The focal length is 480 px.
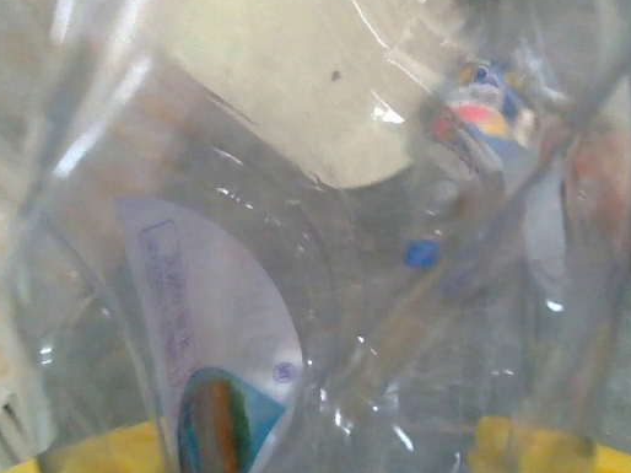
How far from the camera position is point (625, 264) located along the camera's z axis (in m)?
0.30

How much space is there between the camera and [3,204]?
649 millimetres

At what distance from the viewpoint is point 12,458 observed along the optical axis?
610mm

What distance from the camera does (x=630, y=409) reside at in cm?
25.6
